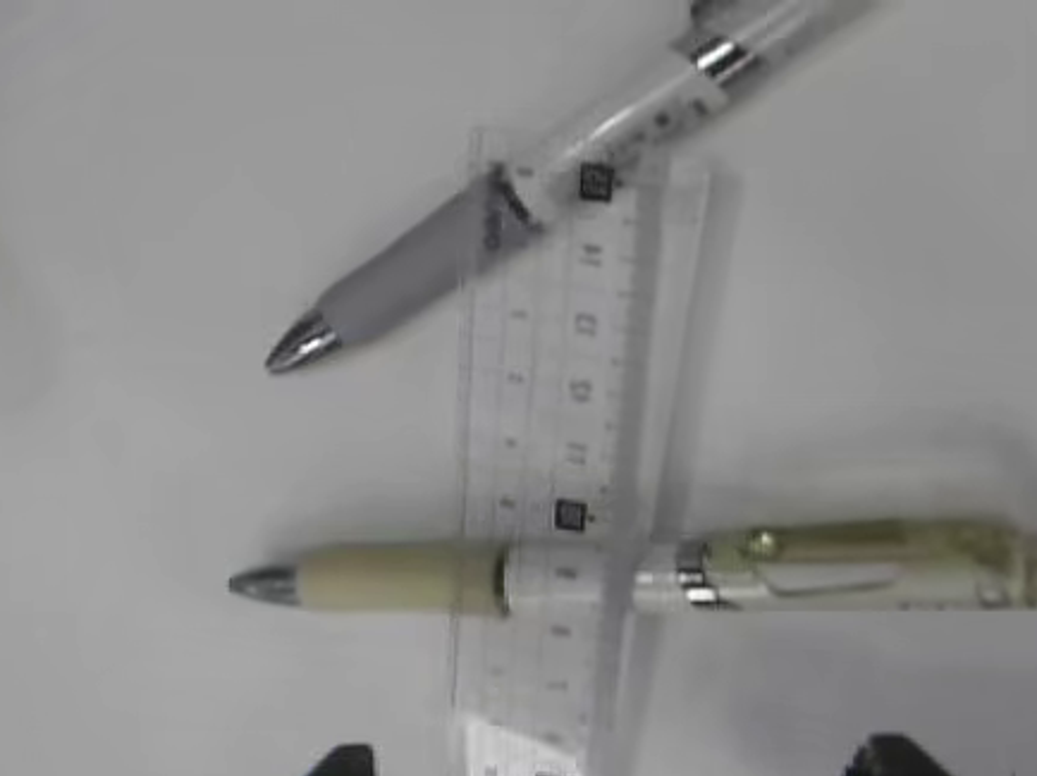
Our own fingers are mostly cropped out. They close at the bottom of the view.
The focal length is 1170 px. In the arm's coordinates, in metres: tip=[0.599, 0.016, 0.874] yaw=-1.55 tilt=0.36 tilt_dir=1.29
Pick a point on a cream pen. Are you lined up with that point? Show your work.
Cream pen: at (665, 574)
Going straight down, the gripper lands at: (752, 551)
Error right in the image ≈ -0.015 m
Error up in the image ≈ -0.007 m
Image right, in the arm's axes = (cos(yaw), sin(yaw)) = (cos(-1.55), sin(-1.55)) = (0.021, -1.000)
Image up, in the arm's axes = (-sin(yaw), cos(yaw)) = (1.000, 0.021)
Move = error right · image right + error up · image up = -0.015 · (0.021, -1.000) + (-0.007) · (1.000, 0.021) = (-0.007, 0.015) m
Goal = tip + move = (0.599, 0.016) + (-0.007, 0.015) = (0.592, 0.031) m
Length of the move = √((-0.007)² + 0.015²) = 0.017 m
Lined up (within 0.02 m)? 0.017 < 0.02, so yes
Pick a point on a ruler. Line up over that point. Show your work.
Ruler: at (557, 719)
Going straight down, the gripper lands at: (752, 551)
Error right in the image ≈ -0.034 m
Error up in the image ≈ -0.036 m
Image right, in the arm's axes = (cos(yaw), sin(yaw)) = (cos(-1.55), sin(-1.55)) = (0.021, -1.000)
Image up, in the arm's axes = (-sin(yaw), cos(yaw)) = (1.000, 0.021)
Move = error right · image right + error up · image up = -0.034 · (0.021, -1.000) + (-0.036) · (1.000, 0.021) = (-0.037, 0.033) m
Goal = tip + move = (0.599, 0.016) + (-0.037, 0.033) = (0.562, 0.049) m
Length of the move = √((-0.037)² + 0.033²) = 0.050 m
Lined up to begin with (within 0.02 m)? 0.050 ≥ 0.02, so no
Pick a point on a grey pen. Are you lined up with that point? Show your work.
Grey pen: at (543, 194)
Going straight down, the gripper lands at: (752, 551)
Error right in the image ≈ -0.038 m
Error up in the image ≈ 0.054 m
Image right, in the arm's axes = (cos(yaw), sin(yaw)) = (cos(-1.55), sin(-1.55)) = (0.021, -1.000)
Image up, in the arm's axes = (-sin(yaw), cos(yaw)) = (1.000, 0.021)
Move = error right · image right + error up · image up = -0.038 · (0.021, -1.000) + 0.054 · (1.000, 0.021) = (0.053, 0.039) m
Goal = tip + move = (0.599, 0.016) + (0.053, 0.039) = (0.652, 0.055) m
Length of the move = √(0.053² + 0.039²) = 0.066 m
Lined up (within 0.02 m)? 0.066 ≥ 0.02, so no
